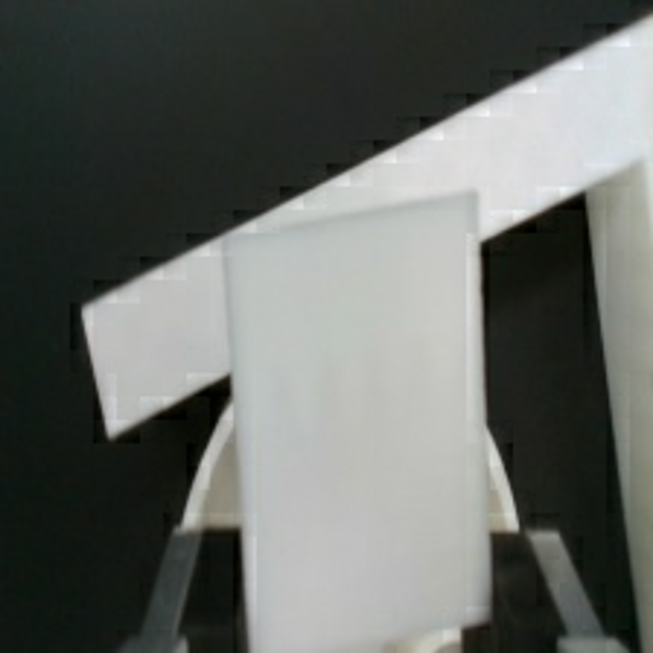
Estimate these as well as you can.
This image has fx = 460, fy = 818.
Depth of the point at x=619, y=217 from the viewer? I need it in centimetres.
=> roughly 14.1 cm
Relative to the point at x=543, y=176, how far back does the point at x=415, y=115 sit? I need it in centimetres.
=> roughly 2.6 cm
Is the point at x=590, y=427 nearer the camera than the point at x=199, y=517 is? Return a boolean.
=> false
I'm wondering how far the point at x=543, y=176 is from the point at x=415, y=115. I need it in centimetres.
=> roughly 4.3 cm
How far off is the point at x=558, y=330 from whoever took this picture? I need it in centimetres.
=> roughly 15.9 cm
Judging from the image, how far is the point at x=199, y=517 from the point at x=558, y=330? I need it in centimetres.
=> roughly 12.2 cm
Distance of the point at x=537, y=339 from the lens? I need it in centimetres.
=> roughly 15.9 cm
